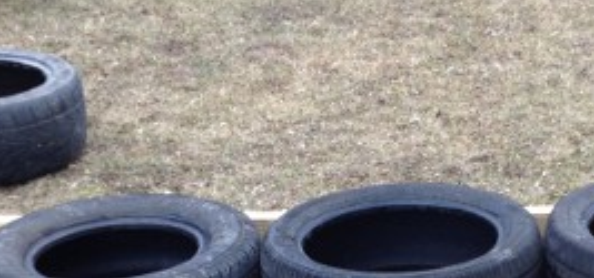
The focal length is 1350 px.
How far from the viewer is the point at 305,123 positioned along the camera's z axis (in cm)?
722

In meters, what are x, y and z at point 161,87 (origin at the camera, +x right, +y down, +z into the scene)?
(-0.79, -0.30, 7.93)

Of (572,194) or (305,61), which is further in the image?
(305,61)

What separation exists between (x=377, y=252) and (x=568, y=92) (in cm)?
284

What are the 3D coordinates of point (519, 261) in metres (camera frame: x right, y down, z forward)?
(0.74, 0.41, 4.42)

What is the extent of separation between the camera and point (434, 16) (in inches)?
358

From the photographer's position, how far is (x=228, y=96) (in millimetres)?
7725

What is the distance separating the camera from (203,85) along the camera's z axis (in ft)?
26.1

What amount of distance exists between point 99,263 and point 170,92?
2.82 metres

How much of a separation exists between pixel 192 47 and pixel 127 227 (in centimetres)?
377

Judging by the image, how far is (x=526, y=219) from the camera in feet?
15.3

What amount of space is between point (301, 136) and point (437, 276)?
2815 millimetres

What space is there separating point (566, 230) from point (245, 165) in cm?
246

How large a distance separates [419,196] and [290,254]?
67 cm

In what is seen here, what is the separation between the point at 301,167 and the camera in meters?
6.60

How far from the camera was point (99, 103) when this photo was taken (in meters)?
7.68

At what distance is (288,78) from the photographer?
7.99 meters

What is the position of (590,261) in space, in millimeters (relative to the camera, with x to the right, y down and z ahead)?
(966, 402, 4373)

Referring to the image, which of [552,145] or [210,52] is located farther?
[210,52]

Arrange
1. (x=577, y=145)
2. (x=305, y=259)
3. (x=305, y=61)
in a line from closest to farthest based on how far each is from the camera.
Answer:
1. (x=305, y=259)
2. (x=577, y=145)
3. (x=305, y=61)

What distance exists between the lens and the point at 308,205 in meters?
4.87

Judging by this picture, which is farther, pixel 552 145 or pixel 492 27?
pixel 492 27

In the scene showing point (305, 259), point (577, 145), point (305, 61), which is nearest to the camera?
point (305, 259)
